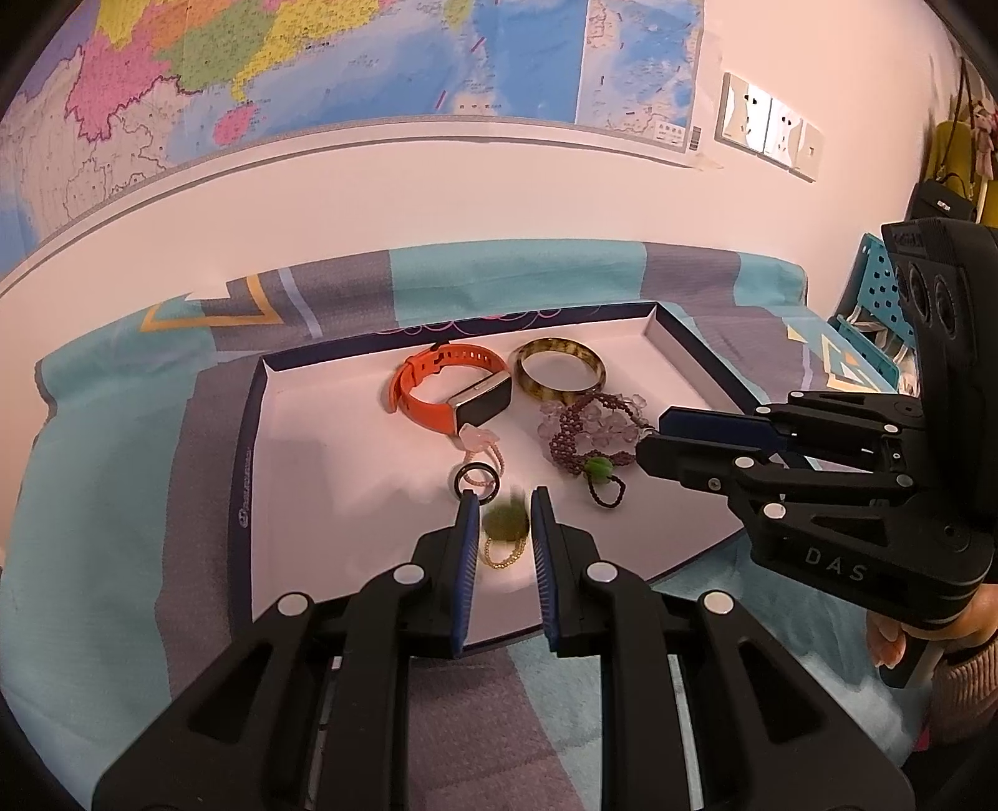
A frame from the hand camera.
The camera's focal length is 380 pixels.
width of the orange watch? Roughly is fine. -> 0.07m
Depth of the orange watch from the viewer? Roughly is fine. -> 0.20m
